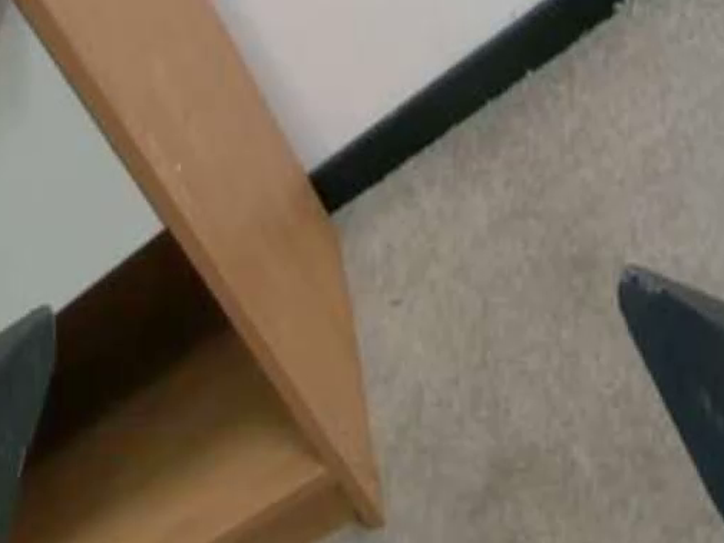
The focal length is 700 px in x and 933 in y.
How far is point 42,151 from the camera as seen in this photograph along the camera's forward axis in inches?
15.91

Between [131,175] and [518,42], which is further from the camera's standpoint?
[518,42]

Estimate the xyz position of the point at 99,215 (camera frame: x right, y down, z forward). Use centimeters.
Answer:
(-16.9, -2.7, 43.4)

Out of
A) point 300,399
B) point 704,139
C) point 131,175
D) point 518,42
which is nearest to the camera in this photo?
point 131,175

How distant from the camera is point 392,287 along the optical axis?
77.0 cm

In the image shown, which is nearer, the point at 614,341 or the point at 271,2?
the point at 614,341

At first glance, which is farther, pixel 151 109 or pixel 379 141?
pixel 379 141

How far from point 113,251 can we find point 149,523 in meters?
0.27

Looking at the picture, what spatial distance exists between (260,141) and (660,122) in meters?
0.39

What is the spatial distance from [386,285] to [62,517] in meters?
0.39

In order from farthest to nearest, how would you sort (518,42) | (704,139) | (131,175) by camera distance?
(518,42) > (704,139) > (131,175)

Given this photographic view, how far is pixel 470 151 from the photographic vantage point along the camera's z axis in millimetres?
825

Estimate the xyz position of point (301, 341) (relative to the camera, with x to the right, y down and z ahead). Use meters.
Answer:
(-0.050, 0.043, 0.573)

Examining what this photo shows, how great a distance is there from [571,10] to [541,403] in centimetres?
38.5

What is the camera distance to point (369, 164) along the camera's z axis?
861 millimetres

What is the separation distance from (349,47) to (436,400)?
315 millimetres

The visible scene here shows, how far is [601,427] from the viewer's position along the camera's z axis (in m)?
0.57

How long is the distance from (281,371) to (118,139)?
0.578 feet

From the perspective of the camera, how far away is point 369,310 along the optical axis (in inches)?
30.21

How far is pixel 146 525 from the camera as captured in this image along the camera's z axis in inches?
25.04

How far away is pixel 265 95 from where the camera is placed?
0.79m

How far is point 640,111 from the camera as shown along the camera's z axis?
73.1 cm

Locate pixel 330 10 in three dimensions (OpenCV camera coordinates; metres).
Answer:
(-0.036, -0.213, 0.756)
